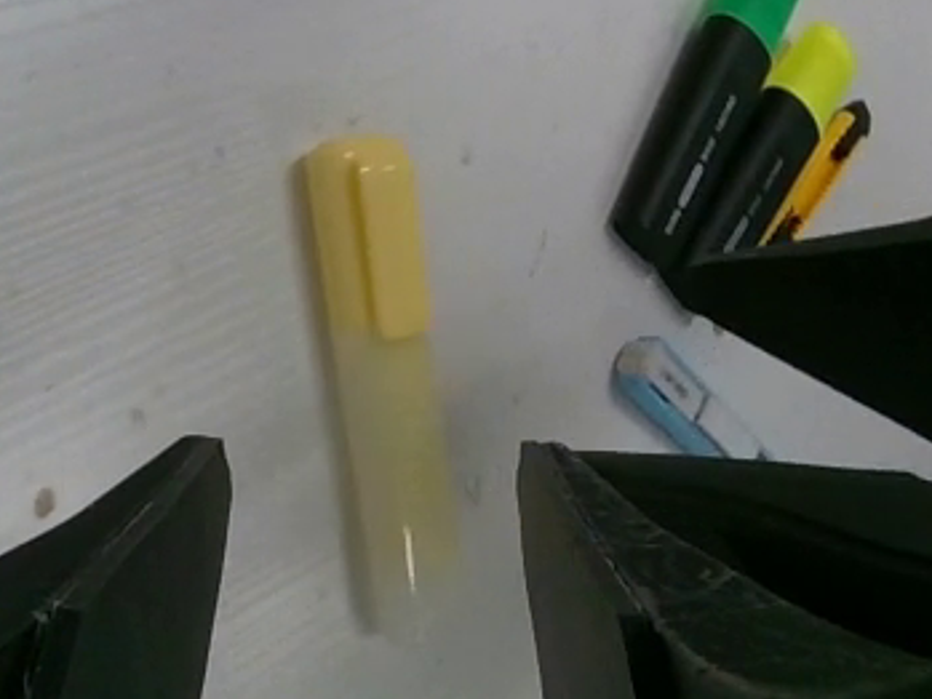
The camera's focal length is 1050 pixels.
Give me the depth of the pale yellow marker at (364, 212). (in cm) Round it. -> 22
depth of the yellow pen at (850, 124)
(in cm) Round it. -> 35
